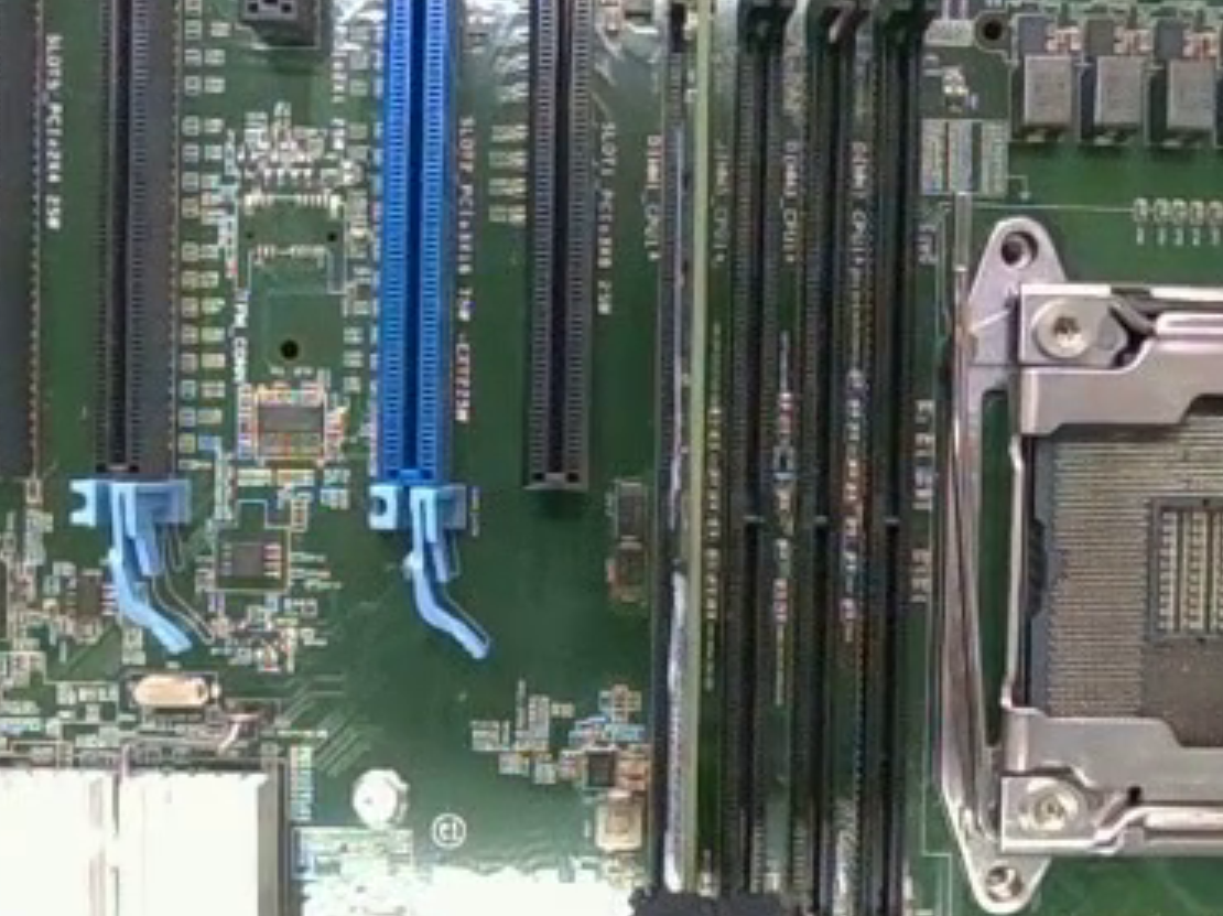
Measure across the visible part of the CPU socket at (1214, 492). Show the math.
True size ≈ 8.3 cm
Endpoints: (1214, 289), (1214, 854)
Size in pixels = 854 - 289 = 565 px
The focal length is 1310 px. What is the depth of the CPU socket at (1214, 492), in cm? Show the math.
Distance from the camera = focal length * true size / size in pixels = 1310 * 8.3 / 565 = 19.2 cm
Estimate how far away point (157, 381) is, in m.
0.19
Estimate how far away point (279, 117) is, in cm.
18.8
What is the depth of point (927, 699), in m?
0.19
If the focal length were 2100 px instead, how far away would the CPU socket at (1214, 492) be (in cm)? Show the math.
Distance from the camera = focal length * true size / size in pixels = 2100 * 8.3 / 565 = 30.8 cm
